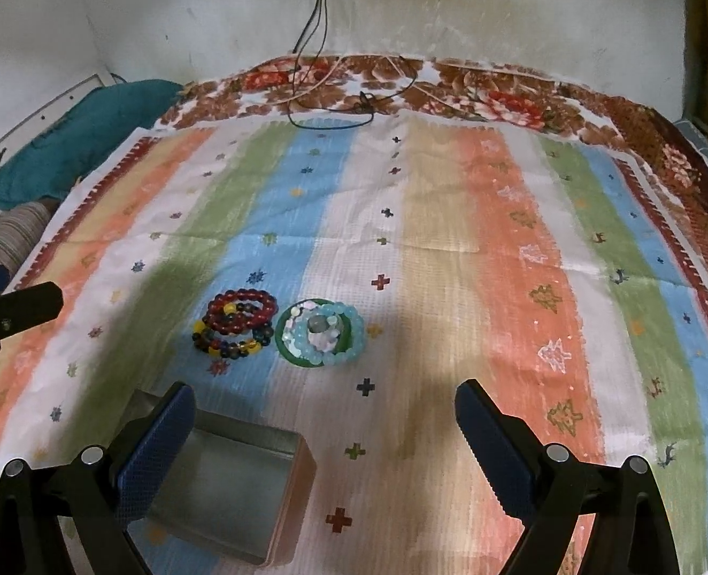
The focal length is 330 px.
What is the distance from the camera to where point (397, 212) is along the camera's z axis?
0.415m

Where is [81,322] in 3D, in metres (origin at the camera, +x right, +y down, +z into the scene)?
(-0.356, 0.043, 0.320)

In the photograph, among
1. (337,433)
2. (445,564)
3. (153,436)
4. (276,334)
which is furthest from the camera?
(276,334)

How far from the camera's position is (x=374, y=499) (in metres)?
0.205

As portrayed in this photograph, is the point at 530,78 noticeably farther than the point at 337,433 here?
Yes

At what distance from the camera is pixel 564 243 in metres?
0.378

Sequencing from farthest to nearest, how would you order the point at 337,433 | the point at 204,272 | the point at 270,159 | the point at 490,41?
the point at 490,41 > the point at 270,159 > the point at 204,272 > the point at 337,433

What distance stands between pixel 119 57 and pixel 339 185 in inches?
45.22

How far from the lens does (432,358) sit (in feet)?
0.935

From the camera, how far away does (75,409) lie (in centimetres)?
24.0

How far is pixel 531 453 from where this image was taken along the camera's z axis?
2.72 inches

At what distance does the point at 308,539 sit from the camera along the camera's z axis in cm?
18.4

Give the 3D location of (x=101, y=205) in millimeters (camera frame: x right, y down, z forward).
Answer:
(-512, -175, 514)

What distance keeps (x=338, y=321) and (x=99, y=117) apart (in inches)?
35.83

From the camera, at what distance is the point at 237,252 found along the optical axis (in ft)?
1.285

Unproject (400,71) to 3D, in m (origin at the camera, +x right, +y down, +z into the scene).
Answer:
(0.133, -0.569, 0.730)

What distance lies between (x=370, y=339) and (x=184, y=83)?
110.8cm

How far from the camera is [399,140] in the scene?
0.553m

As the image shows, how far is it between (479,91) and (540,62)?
0.288 m

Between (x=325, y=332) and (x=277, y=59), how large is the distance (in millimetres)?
917

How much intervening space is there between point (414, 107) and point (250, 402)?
27.03 inches

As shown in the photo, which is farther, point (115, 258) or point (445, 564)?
point (115, 258)

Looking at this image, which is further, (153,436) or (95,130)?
(95,130)
